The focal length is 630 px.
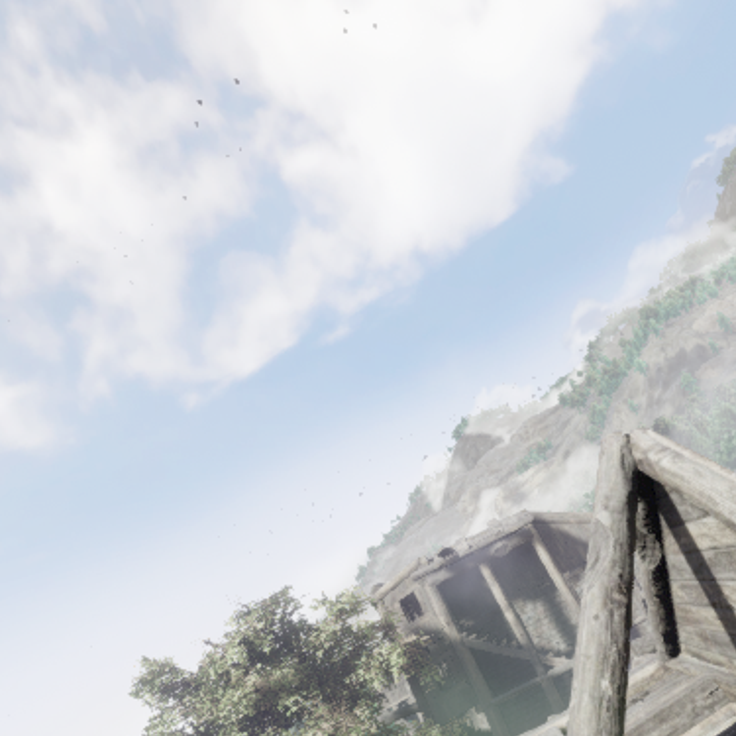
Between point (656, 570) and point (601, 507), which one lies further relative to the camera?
point (656, 570)

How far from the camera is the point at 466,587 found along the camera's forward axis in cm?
2509

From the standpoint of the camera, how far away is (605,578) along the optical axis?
210 inches

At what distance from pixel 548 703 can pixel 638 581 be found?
6.14 m

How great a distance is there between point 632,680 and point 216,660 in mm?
13025

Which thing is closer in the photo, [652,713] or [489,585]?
[652,713]

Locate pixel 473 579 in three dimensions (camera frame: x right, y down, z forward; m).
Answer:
(4.52, 9.08, 25.12)

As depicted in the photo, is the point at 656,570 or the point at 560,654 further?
the point at 560,654

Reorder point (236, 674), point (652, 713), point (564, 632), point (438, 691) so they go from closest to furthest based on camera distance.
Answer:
point (652, 713) < point (236, 674) < point (438, 691) < point (564, 632)

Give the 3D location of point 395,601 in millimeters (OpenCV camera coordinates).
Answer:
(1139, 9295, 23645)

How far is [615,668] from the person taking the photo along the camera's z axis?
4.78 metres

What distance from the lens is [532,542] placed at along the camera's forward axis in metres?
23.1

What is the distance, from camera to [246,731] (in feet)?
59.5

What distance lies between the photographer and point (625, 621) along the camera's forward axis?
16.7 feet

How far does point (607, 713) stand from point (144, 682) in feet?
59.8

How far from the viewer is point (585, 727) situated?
4.51 m

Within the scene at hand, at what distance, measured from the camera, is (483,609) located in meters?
24.6

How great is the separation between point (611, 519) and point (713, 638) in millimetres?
3122

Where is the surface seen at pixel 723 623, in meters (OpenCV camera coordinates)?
(4.17, 3.01, 6.50)

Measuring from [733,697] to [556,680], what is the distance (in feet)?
60.1

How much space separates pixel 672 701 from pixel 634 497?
3604 mm

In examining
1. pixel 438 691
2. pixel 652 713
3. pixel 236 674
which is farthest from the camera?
pixel 438 691

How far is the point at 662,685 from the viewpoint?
8763 mm
